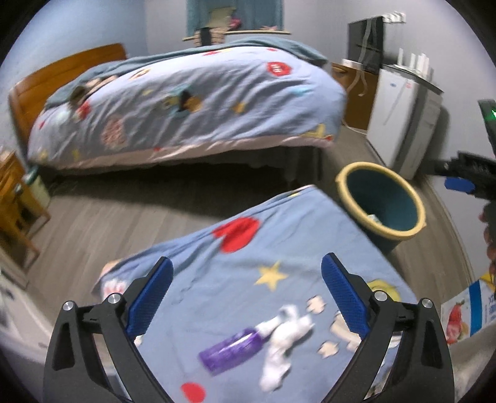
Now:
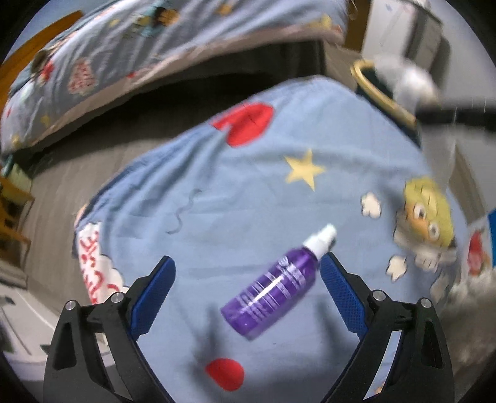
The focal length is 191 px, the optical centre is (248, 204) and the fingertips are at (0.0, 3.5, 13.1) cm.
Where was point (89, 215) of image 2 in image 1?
[116, 272]
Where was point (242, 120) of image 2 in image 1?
[234, 231]
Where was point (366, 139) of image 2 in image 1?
[329, 251]
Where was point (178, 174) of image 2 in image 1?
[185, 266]
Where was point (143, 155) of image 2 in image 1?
[160, 244]
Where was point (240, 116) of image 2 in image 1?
[234, 227]
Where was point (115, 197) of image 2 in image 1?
[139, 268]
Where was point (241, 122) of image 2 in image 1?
[234, 233]
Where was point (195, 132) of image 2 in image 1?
[201, 234]
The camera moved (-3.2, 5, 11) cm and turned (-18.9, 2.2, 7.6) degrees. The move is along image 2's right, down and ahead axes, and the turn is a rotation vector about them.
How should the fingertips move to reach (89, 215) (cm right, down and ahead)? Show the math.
Match in image 1: (116, 272)
Lens distortion: too large to triangulate
Estimated depth: about 19.2 cm
Right of the camera: about -21.4 cm
Down from the camera: about 1.4 cm
From the fingertips = (right, down, depth) - fingertips = (-21.4, 1.4, 19.2) - (0.0, 3.5, 13.1) = (-21.4, -2.1, 6.1) cm
Between the fingers? no
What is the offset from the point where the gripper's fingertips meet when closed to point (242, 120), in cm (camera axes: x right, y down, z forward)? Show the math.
Match in image 1: (234, 231)
Lens distortion: too large to triangulate
Estimated depth: about 23.4 cm
Right of the camera: about -0.8 cm
Down from the camera: about -11.1 cm
From the fingertips = (right, down, depth) - fingertips = (-0.8, -11.1, 23.4) - (0.0, 3.5, 13.1) = (-0.8, -14.6, 10.3) cm
Between the fingers? no
